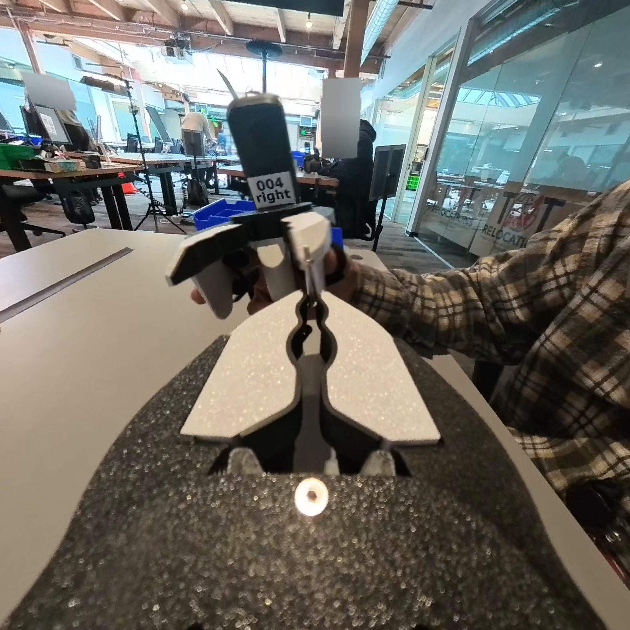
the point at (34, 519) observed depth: 0.167 meters
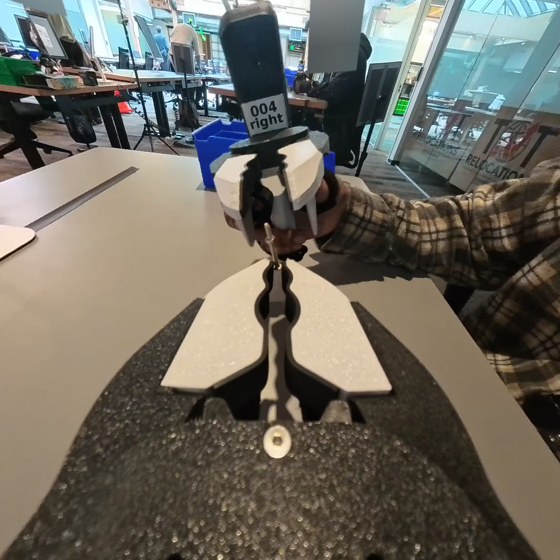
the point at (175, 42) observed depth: 2.994 meters
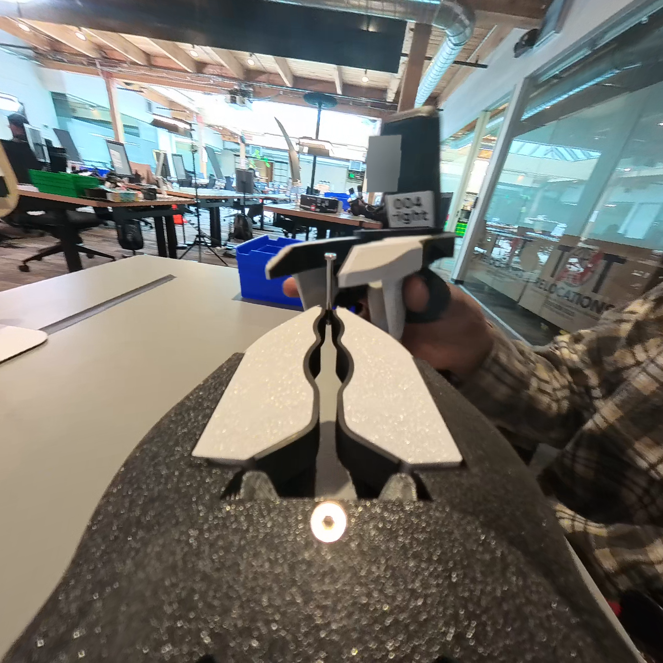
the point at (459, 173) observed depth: 4.896 meters
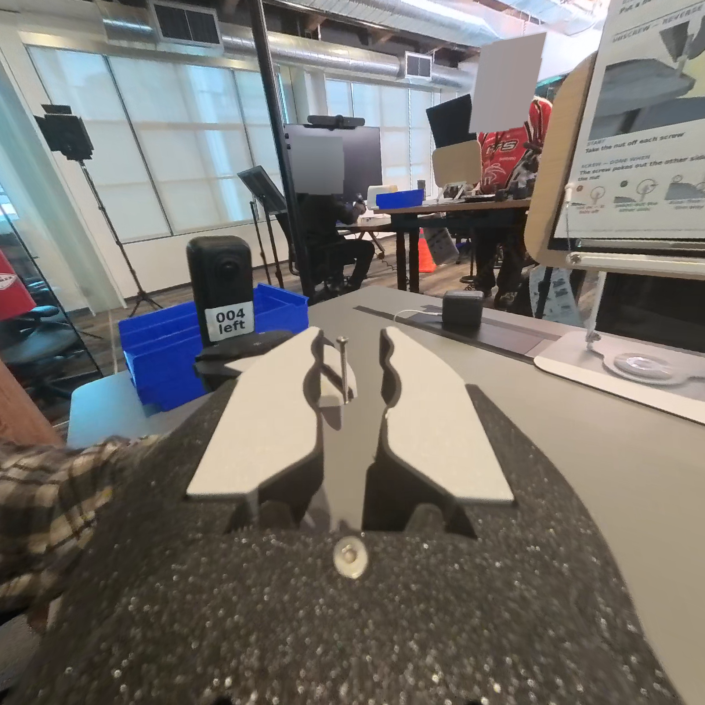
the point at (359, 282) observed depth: 2.824 meters
